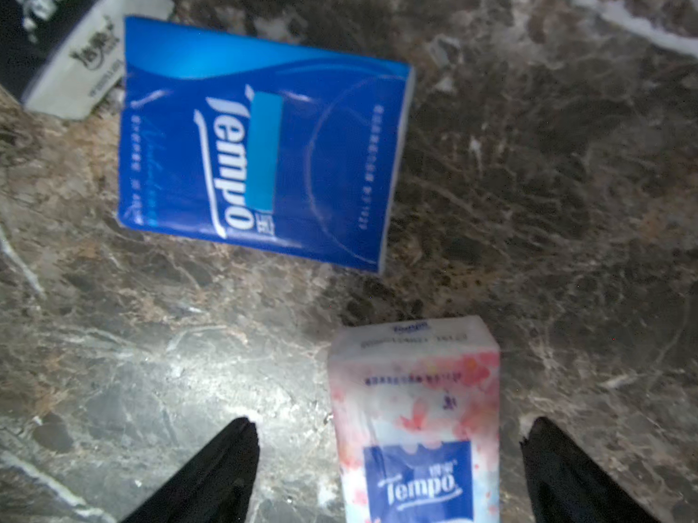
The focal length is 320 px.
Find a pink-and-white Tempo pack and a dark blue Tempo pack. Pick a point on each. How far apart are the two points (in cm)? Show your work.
Pink-and-white Tempo pack: at (416, 424), depth ≈ 9.7 cm
Dark blue Tempo pack: at (263, 141), depth ≈ 8.2 cm
Difference across the image ≈ 8.6 cm
Depth difference = 9.7 - 8.2 = 1.5 cm
Total distance = √(difference across the image² + depth difference²) = √(8.6² + 1.5²) = 8.7 cm
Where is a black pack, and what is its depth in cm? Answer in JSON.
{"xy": [39, 25], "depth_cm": 8.5}
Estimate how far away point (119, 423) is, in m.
0.128
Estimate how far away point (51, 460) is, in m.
0.131
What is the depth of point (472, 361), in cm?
9.5
